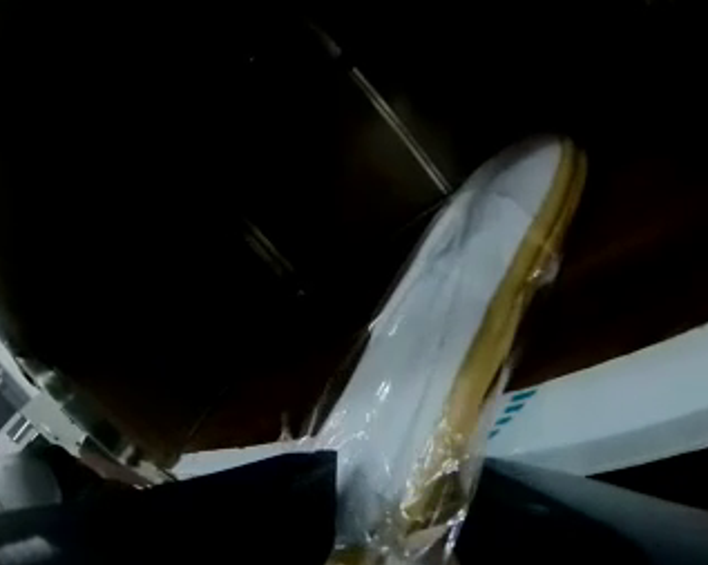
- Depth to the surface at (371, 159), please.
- 0.477 m
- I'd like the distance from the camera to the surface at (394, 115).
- 0.428 m
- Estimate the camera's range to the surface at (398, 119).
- 0.429 m
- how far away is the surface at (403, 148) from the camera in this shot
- 0.448 m
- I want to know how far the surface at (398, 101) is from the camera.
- 0.416 m
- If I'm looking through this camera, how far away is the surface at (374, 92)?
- 0.422 m
